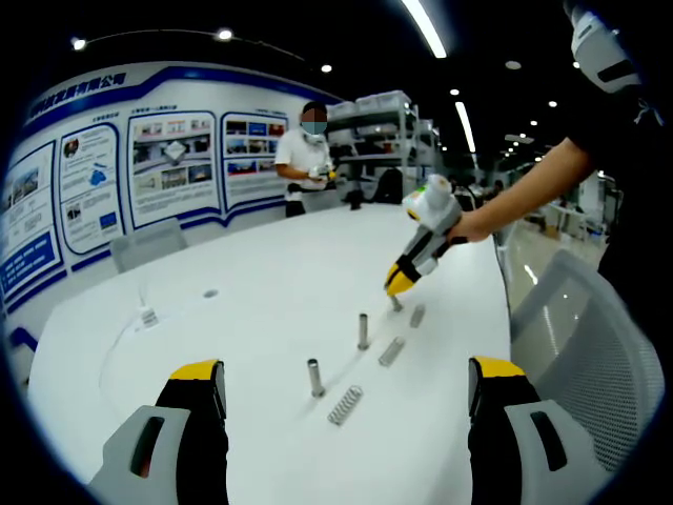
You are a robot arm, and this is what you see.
camera-nearest of the point at (x=319, y=282) and the point at (x=309, y=185):
the point at (x=319, y=282)
the point at (x=389, y=173)/the point at (x=204, y=239) closer to camera:
the point at (x=204, y=239)
camera-to-point at (x=388, y=214) distance:
1.39 m
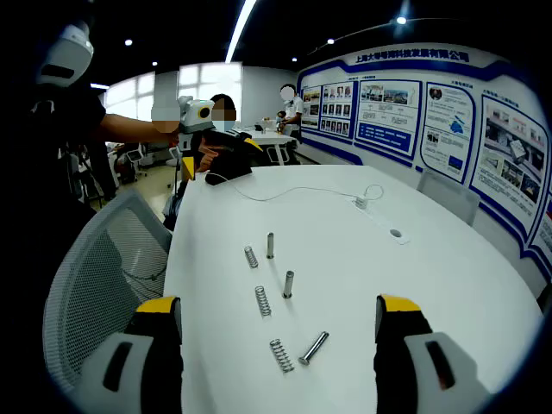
camera-nearest of the point at (x=164, y=149) and the point at (x=283, y=125):
the point at (x=283, y=125)
the point at (x=307, y=359)/the point at (x=285, y=310) closer to camera:
the point at (x=307, y=359)
camera-to-point at (x=413, y=186) distance:
1.83 m
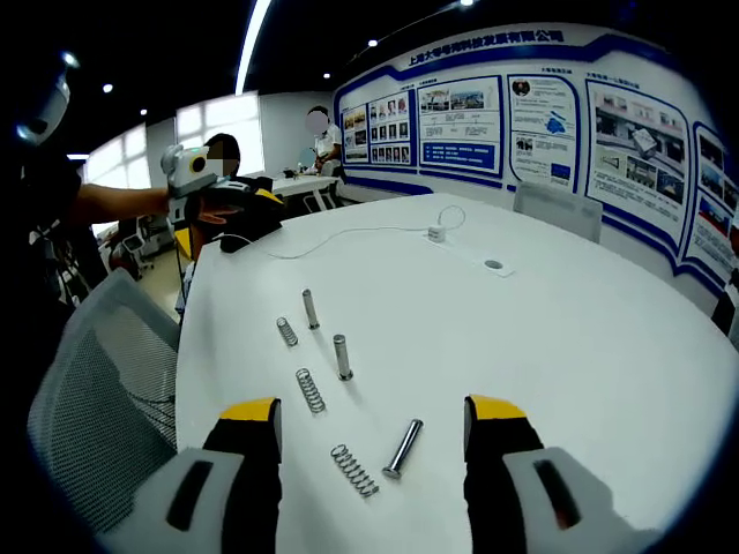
camera-nearest of the point at (x=565, y=244) and the point at (x=386, y=133):
the point at (x=565, y=244)
the point at (x=211, y=185)/the point at (x=195, y=298) closer to camera:
the point at (x=211, y=185)
camera-to-point at (x=262, y=260) distance:
0.55 m
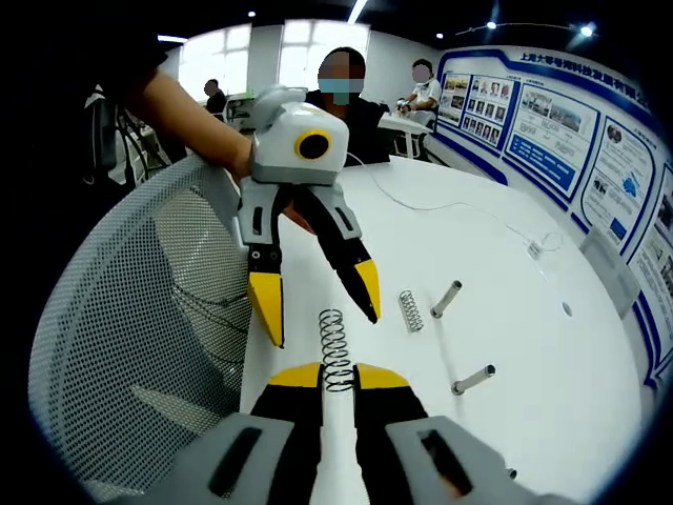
camera-nearest of the point at (x=481, y=197) and the point at (x=178, y=369):
the point at (x=178, y=369)
the point at (x=255, y=213)/the point at (x=407, y=80) closer to camera:
the point at (x=255, y=213)
camera-to-point at (x=170, y=271) distance:
0.18 m
